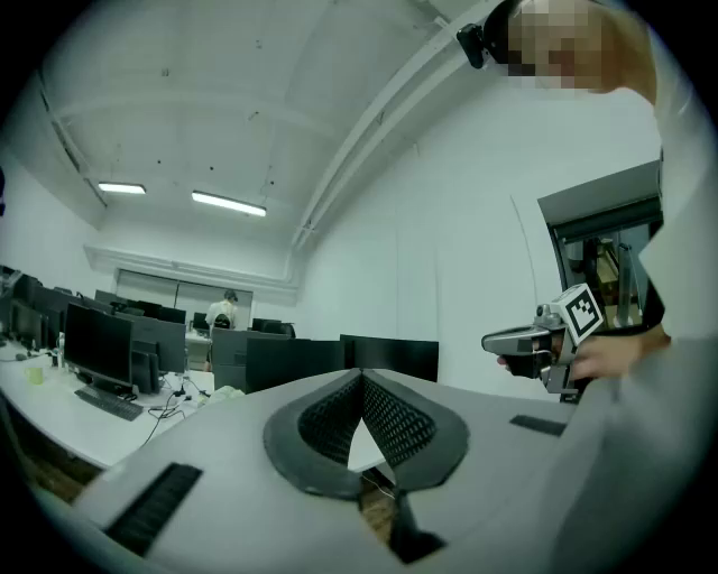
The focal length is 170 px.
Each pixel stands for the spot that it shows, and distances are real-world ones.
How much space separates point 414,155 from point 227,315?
119.46 inches

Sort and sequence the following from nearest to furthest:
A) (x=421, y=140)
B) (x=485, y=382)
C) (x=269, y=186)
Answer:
1. (x=485, y=382)
2. (x=421, y=140)
3. (x=269, y=186)

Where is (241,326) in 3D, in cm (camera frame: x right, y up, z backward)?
(-257.7, -88.6, -319.9)

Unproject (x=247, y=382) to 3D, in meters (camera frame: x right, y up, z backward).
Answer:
(-0.550, -0.473, -0.671)

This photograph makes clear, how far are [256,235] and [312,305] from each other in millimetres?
2077

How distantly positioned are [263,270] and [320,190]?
2271 millimetres

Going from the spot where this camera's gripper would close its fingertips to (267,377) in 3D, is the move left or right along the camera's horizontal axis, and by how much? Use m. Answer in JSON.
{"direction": "left", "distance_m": 0.473}

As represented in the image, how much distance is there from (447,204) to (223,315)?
9.475 feet

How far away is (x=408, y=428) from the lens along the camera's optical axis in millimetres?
62

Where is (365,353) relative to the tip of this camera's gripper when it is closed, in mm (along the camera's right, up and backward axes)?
(23, -359, -877)

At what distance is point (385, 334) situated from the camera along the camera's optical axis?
120.8 cm

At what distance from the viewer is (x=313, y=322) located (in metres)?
2.724

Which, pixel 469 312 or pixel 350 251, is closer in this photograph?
pixel 469 312

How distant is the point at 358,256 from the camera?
5.769 feet

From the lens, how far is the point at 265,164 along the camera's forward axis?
79.65 inches

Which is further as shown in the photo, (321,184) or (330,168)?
(321,184)

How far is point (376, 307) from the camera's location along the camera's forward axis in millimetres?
1359

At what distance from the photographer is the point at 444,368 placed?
772 millimetres

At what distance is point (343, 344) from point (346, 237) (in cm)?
150.3

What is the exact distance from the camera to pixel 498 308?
61.1 centimetres

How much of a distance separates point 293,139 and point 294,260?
2.450 m

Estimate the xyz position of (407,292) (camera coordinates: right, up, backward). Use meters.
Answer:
(0.316, -0.038, -1.093)

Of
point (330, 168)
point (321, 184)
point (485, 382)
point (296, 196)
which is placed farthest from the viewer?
point (296, 196)

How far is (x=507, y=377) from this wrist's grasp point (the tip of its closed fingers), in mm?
794

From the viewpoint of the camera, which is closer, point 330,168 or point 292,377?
point 292,377

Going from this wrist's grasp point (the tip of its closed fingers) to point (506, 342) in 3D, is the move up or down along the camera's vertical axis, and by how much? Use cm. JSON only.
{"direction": "down", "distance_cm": 3.0}

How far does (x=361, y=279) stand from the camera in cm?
162.0
